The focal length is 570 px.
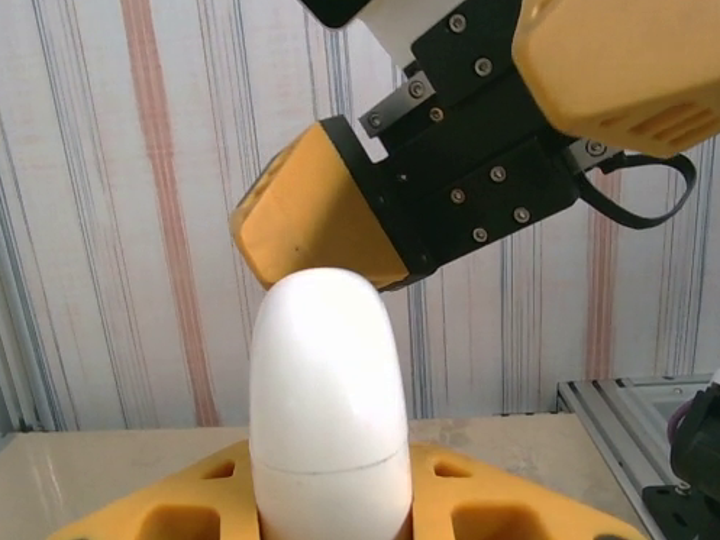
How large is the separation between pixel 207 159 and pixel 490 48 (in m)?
0.56

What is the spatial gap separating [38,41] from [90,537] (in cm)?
73.9

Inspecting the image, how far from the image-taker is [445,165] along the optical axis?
0.19 meters

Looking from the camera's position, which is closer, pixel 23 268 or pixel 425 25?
pixel 425 25

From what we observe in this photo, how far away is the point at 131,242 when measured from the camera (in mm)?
710

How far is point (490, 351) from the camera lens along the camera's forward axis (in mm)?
739

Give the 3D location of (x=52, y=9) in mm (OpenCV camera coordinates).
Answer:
(-357, -303, 630)

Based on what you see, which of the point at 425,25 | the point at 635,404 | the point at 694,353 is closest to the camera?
the point at 425,25

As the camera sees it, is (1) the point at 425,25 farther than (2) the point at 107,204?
No

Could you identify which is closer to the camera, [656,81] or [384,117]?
[656,81]

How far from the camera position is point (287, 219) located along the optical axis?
6.26 inches

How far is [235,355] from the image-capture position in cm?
75.2

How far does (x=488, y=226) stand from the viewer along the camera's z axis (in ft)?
0.61

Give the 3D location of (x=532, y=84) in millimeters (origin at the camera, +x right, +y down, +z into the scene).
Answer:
(28, -30, 92)

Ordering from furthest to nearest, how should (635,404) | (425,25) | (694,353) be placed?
(694,353) → (635,404) → (425,25)

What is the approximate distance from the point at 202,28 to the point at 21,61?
22.6 cm

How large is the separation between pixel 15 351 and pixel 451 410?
599mm

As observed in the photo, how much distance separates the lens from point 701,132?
0.359 ft

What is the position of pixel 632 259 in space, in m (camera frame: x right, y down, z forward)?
(0.330, -0.012, 0.699)

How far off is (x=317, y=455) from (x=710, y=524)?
18.93 inches

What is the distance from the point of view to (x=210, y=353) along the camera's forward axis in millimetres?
752

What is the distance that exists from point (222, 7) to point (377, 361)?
656 mm

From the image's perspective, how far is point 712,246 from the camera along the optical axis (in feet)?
2.27
